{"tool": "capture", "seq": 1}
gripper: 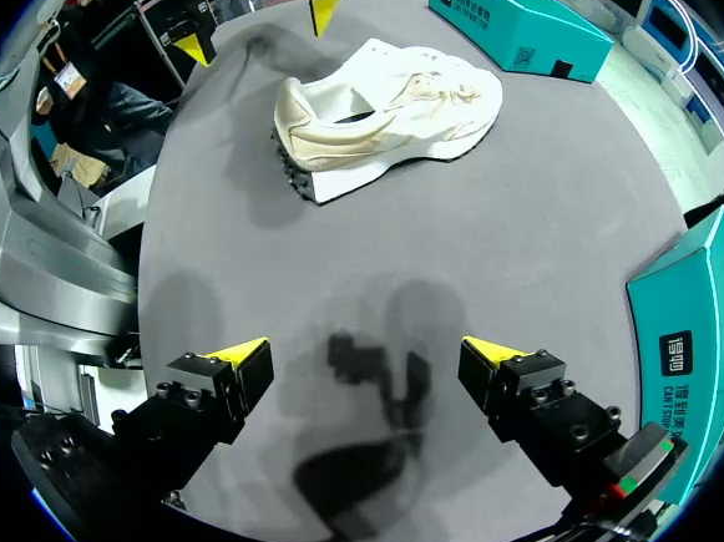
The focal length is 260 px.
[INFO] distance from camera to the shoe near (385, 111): 189 millimeters
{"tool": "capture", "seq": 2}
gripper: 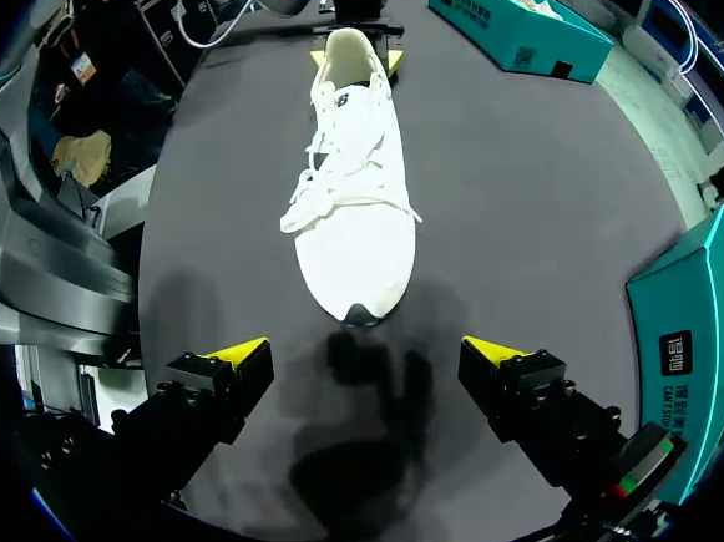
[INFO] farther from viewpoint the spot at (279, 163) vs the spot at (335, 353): the spot at (279, 163)
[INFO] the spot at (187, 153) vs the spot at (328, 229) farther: the spot at (187, 153)
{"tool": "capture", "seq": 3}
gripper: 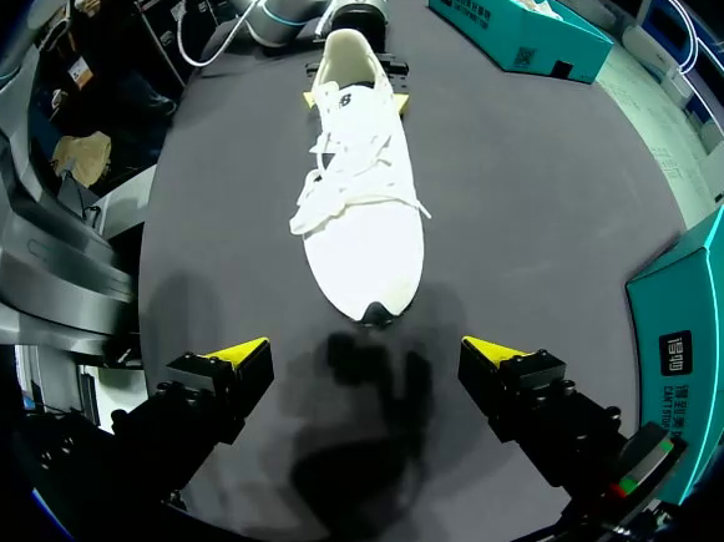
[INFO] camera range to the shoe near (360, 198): 182 millimeters
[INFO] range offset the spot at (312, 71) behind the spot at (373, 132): 74 millimeters
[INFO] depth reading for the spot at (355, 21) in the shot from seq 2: 259 millimeters
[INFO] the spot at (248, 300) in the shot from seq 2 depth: 244 millimeters
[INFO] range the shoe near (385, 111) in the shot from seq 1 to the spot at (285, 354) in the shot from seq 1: 231 millimeters
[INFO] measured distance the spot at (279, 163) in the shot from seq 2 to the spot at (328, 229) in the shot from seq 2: 149 millimeters
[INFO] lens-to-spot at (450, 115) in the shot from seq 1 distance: 227 millimeters
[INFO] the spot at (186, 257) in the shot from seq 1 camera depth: 263 millimeters
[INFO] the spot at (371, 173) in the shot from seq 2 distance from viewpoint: 197 millimeters
